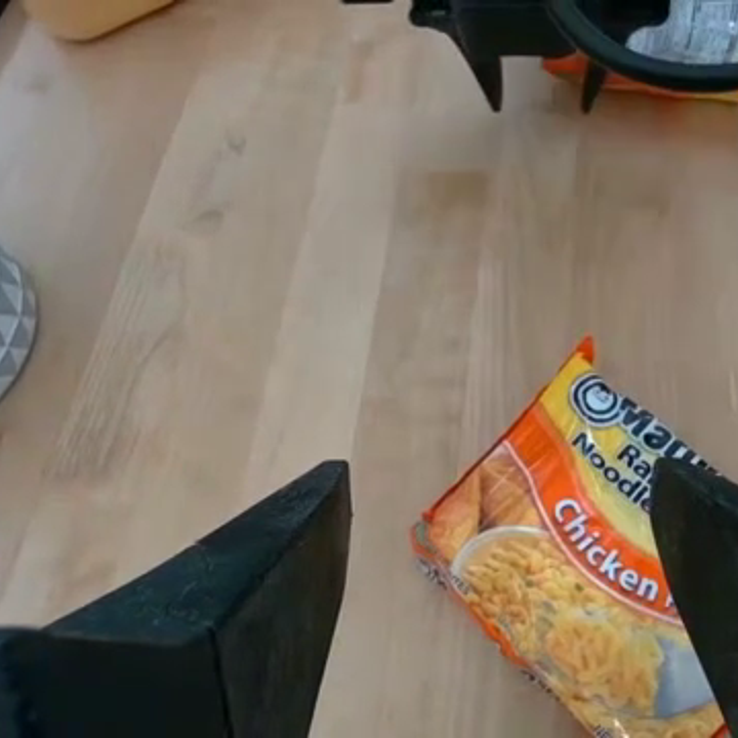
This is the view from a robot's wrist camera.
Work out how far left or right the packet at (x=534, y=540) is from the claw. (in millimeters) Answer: 19 millimeters to the right, roughly.
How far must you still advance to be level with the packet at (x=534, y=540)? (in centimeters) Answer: Something like 10.5 centimeters.
